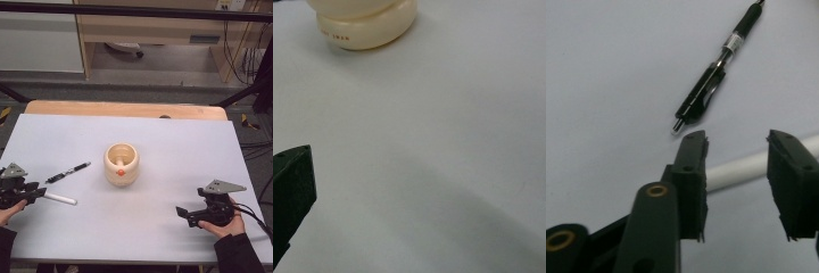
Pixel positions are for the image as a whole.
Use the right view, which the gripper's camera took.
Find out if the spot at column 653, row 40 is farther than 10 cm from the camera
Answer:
Yes.
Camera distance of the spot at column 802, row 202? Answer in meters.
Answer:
~0.070 m.
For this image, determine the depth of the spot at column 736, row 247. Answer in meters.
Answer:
~0.136 m.
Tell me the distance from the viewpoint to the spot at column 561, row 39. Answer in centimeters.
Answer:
~20.6 cm.
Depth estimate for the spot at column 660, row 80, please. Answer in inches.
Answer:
~7.3 in.
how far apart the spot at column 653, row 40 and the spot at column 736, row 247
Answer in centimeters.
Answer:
~16.3 cm.
